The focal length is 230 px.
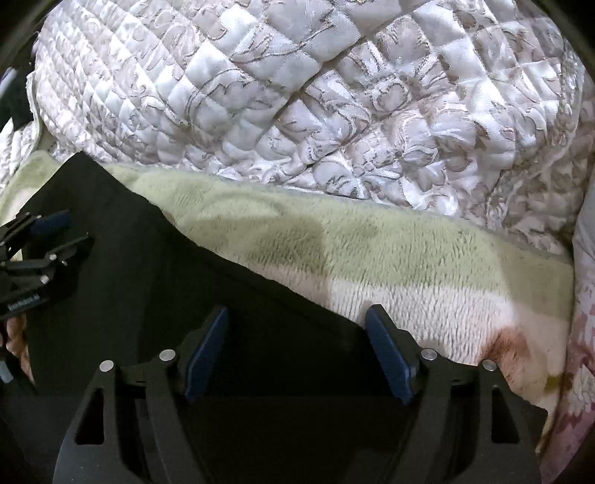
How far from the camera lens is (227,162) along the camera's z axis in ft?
0.639

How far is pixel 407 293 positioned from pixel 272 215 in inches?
3.79

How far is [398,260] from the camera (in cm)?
12.4

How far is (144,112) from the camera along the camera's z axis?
0.518 ft

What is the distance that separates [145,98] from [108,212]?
114 mm

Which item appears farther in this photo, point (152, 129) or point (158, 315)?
point (152, 129)

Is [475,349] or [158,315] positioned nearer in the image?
[475,349]

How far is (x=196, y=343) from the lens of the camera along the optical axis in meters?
0.077

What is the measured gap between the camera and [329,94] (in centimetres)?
12.6

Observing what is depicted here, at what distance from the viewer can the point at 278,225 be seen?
0.144 meters

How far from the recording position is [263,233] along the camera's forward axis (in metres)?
0.141

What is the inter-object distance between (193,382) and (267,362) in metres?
0.042

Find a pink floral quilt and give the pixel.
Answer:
(584, 335)

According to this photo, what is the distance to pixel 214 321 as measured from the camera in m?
0.092

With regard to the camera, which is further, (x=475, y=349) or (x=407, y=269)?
(x=407, y=269)

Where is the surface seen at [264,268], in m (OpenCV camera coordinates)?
(-0.018, 0.011, 0.128)

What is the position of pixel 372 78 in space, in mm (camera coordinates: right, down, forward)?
(49, -109, 110)
